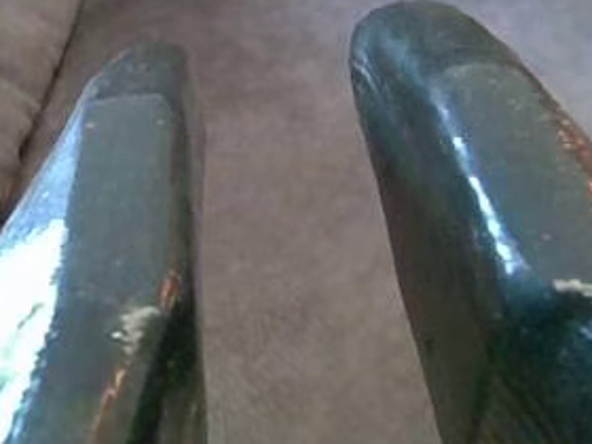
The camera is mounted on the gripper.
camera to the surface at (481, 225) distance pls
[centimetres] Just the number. 6.6
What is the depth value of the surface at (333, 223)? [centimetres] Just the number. 41.9
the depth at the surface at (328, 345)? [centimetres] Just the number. 39.0
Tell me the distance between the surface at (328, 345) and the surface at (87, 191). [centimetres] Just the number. 33.3
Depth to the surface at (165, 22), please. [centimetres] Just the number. 55.8
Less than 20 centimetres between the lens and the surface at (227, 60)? No
